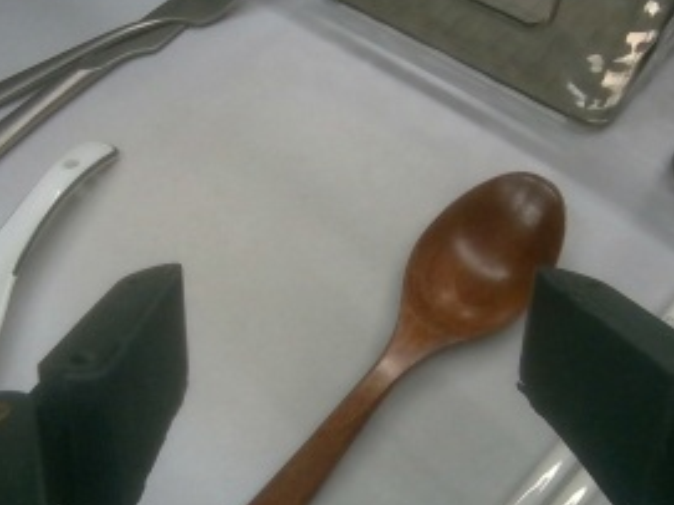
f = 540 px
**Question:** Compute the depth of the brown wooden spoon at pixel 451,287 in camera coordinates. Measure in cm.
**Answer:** 17.1 centimeters

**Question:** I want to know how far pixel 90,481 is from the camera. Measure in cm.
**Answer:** 6.5 centimeters

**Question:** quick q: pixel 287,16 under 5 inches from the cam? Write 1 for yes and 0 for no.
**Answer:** 0

